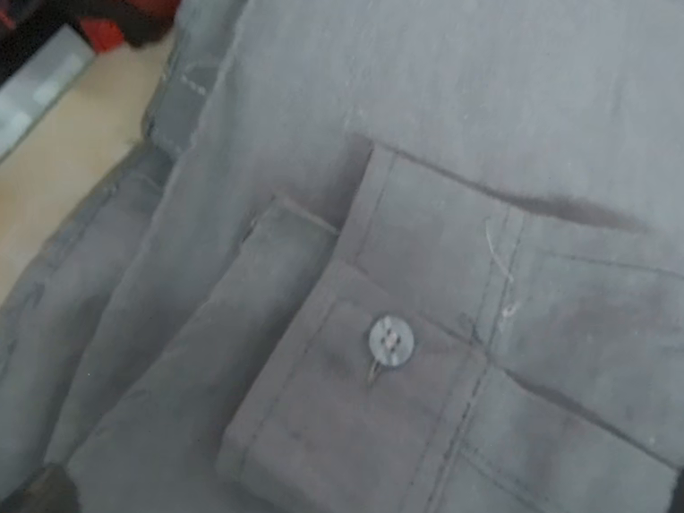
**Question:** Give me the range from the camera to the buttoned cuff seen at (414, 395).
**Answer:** Approximately 17.0 centimetres

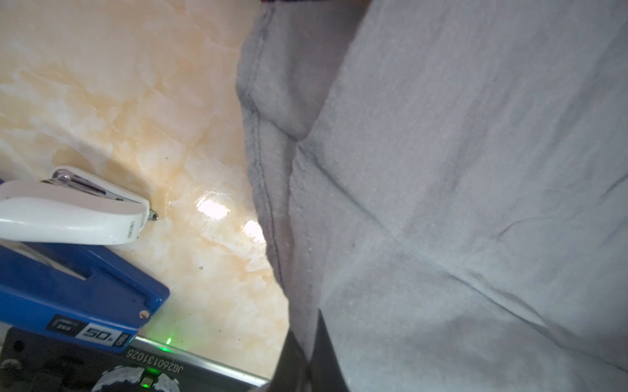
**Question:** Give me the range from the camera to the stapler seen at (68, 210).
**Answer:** Approximately 11.3 centimetres

